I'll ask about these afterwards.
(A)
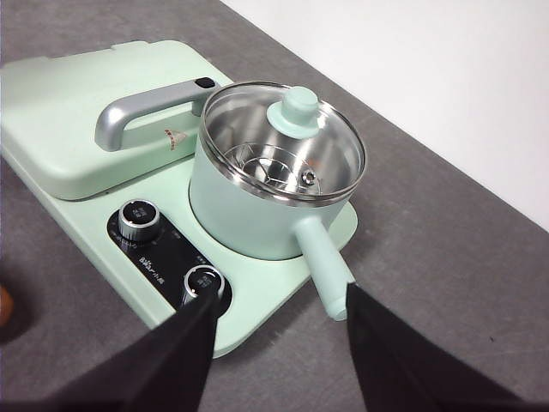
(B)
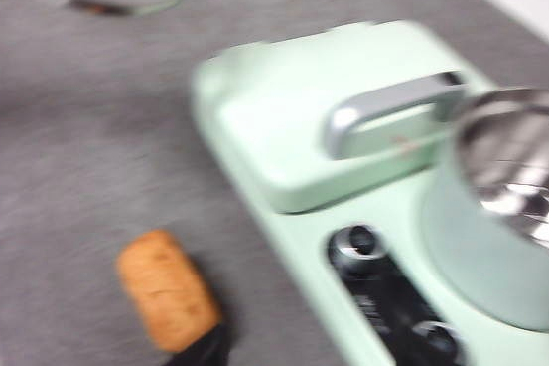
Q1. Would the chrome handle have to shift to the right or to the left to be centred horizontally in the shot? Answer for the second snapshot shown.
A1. Left.

